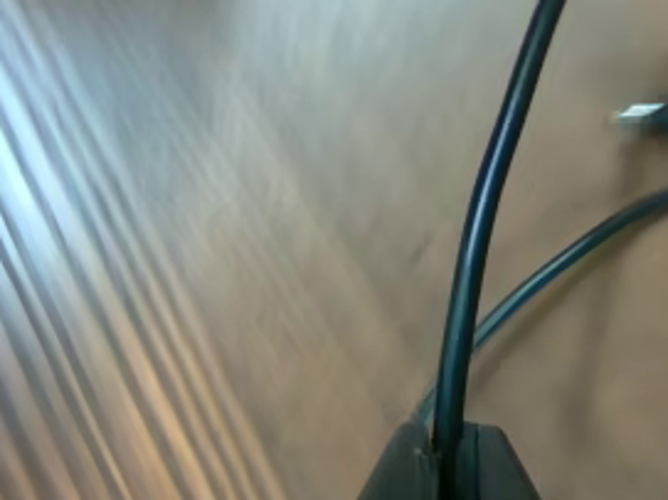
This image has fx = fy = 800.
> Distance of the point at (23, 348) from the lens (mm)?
The camera is 200 mm from the point at (23, 348).
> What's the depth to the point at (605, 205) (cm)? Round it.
I'd say 16 cm.
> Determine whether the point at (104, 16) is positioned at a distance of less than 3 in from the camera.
no
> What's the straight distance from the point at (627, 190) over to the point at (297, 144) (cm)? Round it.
Just about 7 cm.
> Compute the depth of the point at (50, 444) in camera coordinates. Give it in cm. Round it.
I'd say 20 cm.
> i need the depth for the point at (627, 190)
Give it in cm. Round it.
I'd say 16 cm.
